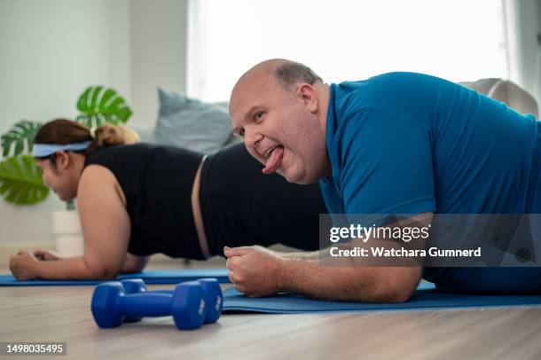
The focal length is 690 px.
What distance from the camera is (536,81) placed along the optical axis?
4504mm

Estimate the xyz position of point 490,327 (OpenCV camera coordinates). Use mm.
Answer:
(348, 234, 1101)

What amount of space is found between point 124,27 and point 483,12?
279 centimetres

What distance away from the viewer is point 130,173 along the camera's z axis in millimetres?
2395

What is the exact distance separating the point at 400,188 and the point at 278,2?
419 cm

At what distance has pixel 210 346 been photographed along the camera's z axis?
1.01m

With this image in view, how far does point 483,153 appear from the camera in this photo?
54.8 inches

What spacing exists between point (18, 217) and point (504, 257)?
150 inches

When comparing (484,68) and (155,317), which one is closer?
(155,317)

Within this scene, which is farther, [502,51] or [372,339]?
[502,51]

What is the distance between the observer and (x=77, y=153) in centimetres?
260

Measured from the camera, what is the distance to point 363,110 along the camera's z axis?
4.42 ft

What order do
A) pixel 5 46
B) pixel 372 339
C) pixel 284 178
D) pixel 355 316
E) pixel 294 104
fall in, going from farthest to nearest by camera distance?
pixel 5 46 > pixel 284 178 > pixel 294 104 > pixel 355 316 > pixel 372 339

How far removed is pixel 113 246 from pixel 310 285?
1113mm

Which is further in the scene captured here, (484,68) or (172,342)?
(484,68)

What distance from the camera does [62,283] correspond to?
2.47m

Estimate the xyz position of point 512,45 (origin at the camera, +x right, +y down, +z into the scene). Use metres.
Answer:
(1.59, -0.89, 4.58)

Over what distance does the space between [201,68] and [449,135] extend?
13.8 ft

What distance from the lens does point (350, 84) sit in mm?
1508

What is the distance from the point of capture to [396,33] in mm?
4914

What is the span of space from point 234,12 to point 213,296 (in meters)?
4.40

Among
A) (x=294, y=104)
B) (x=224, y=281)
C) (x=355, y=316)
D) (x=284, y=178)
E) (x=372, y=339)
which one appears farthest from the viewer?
(x=224, y=281)

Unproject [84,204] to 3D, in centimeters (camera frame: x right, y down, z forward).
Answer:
(-62, 8, 232)
